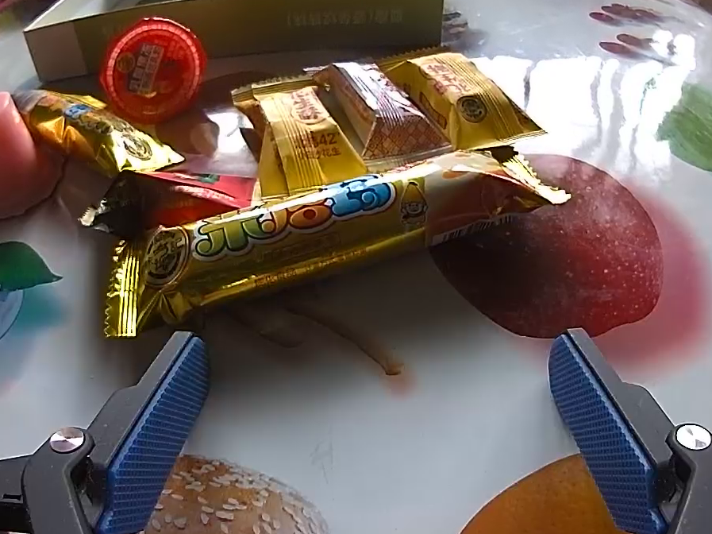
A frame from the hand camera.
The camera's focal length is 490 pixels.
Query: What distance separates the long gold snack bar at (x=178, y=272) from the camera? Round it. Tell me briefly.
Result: Around 5 in.
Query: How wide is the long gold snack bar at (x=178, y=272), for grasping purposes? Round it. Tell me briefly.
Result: Roughly 1 in.
